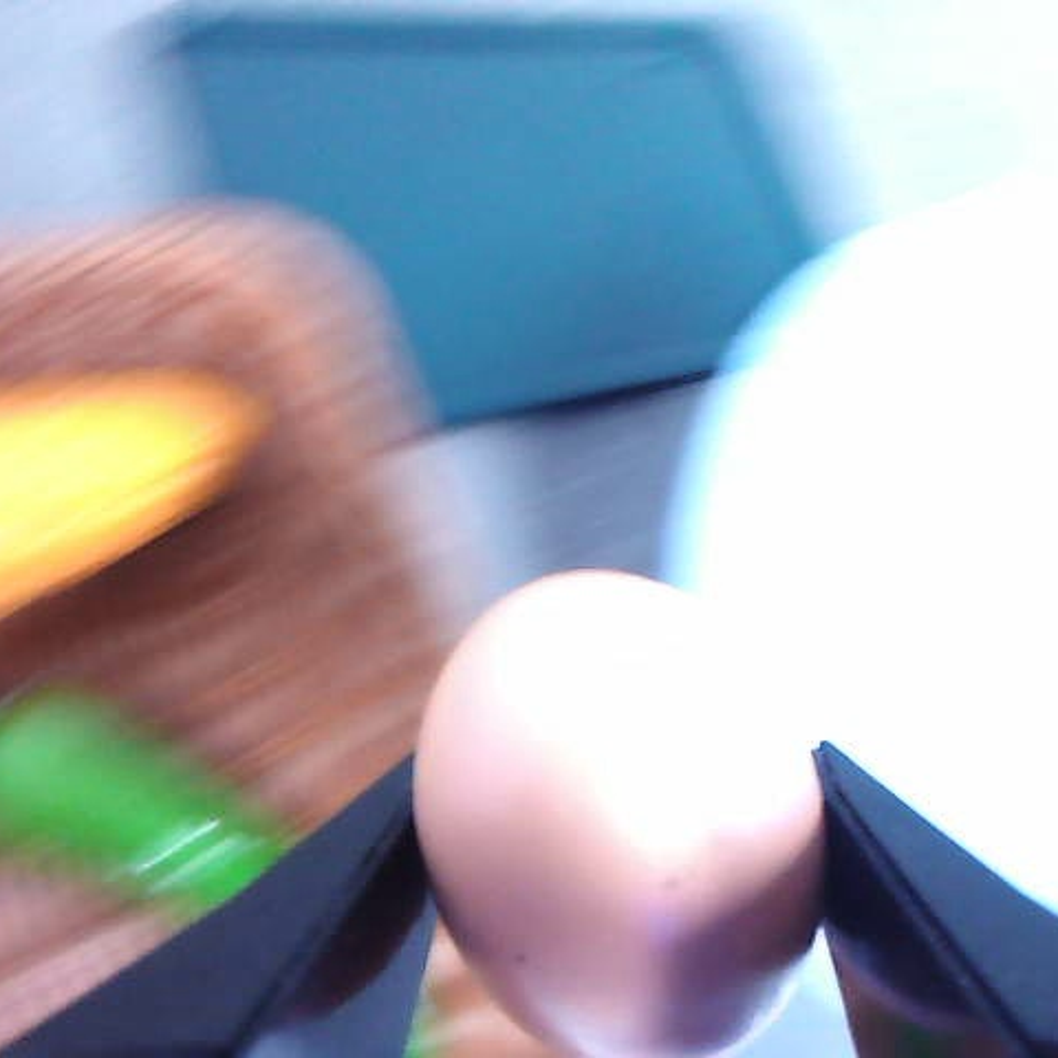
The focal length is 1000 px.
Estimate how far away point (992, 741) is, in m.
0.261
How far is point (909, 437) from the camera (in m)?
0.261
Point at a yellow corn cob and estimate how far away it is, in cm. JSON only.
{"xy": [51, 474], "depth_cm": 23.0}
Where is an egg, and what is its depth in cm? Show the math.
Location: (620, 803)
Edges: (417, 814), (821, 814)
Size in pixels = 821 − 417 = 404 px
Real size ≈ 3.9 cm
Distance = focal length × real size ÷ size in pixels = 1000 × 3.9 ÷ 404 = 9.7 cm
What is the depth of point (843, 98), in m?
0.502
